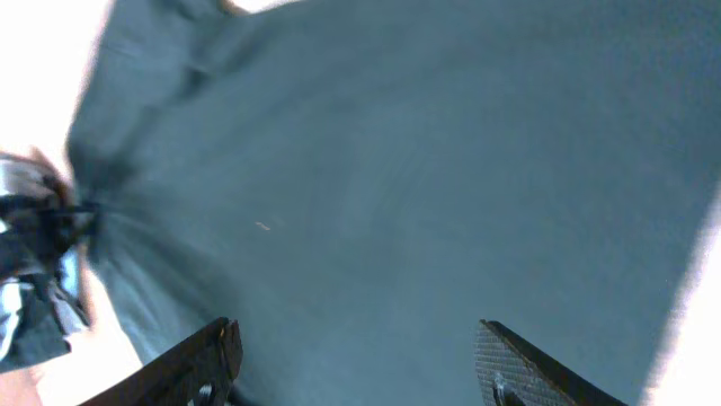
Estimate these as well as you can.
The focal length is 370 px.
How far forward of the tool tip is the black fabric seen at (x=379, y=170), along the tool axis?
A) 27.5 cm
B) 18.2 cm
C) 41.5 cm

B

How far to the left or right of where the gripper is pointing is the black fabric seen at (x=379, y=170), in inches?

Right by 0.6 in

